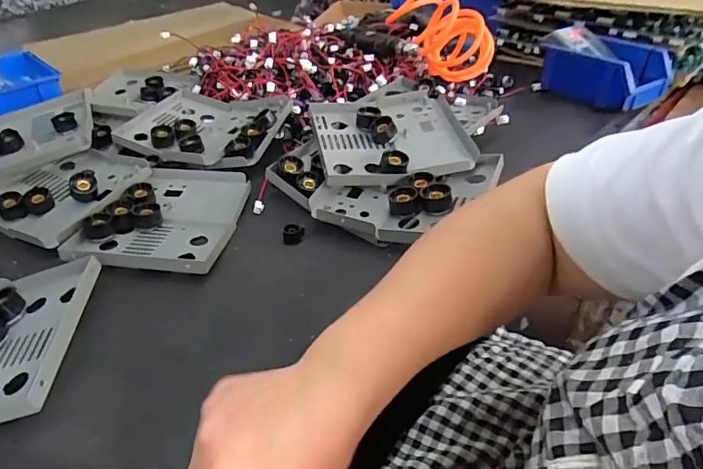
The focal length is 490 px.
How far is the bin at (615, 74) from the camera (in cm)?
74.8
